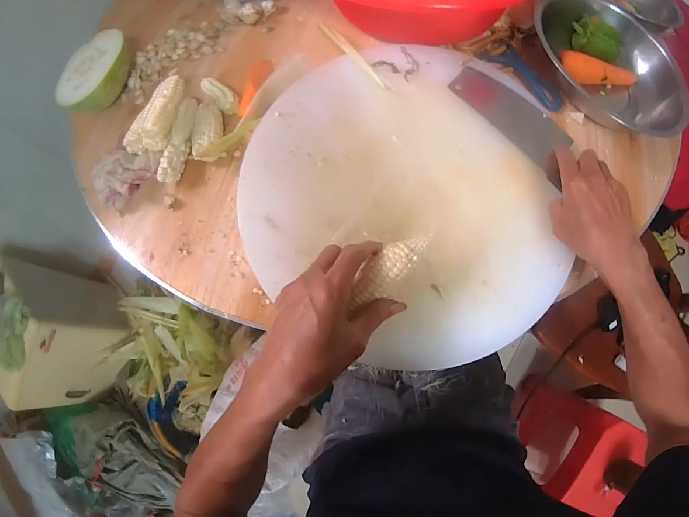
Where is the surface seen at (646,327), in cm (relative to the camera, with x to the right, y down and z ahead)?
(29.4, 7.6, 25.7)

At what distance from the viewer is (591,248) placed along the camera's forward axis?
0.960 ft

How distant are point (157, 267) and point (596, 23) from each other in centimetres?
79.2

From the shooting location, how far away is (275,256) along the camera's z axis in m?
0.40

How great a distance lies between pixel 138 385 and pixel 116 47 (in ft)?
2.84

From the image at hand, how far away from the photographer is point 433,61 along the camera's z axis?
0.43m

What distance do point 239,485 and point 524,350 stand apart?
988 mm

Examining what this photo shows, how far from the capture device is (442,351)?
37.1 centimetres

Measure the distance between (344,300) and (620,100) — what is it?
560 mm

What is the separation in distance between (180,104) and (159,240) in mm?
187

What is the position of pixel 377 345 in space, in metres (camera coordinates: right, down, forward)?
(0.035, 0.095, 0.382)

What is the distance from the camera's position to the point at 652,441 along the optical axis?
0.25 m

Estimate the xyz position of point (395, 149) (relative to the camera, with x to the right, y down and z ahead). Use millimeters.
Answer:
(60, -129, 414)

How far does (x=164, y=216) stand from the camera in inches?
18.09

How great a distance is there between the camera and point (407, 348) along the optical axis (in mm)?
375

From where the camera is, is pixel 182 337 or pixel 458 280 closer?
pixel 458 280

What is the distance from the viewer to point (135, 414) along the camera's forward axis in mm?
807

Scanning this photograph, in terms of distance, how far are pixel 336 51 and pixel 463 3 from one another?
21.7 centimetres

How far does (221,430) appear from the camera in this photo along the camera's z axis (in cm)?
28.4
